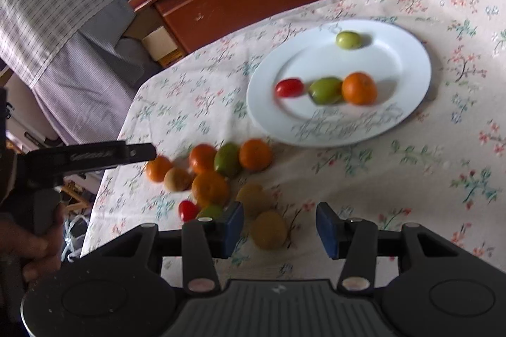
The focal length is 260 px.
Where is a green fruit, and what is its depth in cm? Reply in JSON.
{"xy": [325, 90], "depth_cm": 23.7}
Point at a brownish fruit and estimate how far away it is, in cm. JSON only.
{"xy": [269, 230], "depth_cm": 17.9}
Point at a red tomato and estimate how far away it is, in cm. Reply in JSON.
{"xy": [289, 87], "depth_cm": 26.9}
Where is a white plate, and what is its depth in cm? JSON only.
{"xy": [416, 64], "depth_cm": 22.9}
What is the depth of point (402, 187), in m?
0.179
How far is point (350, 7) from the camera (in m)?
0.358
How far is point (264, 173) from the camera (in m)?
0.236
